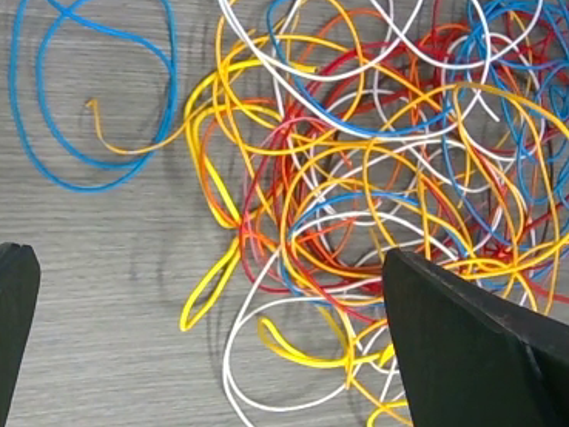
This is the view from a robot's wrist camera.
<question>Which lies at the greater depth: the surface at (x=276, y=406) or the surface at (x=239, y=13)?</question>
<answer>The surface at (x=276, y=406).</answer>
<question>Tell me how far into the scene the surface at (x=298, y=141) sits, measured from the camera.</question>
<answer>Around 0.296 m.</answer>
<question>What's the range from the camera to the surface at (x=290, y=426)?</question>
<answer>Around 0.336 m.</answer>
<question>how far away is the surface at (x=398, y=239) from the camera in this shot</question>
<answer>Around 0.340 m.</answer>
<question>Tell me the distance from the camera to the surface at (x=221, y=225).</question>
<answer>Around 0.299 m.</answer>
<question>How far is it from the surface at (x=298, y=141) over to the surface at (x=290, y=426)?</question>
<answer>Around 0.156 m.</answer>
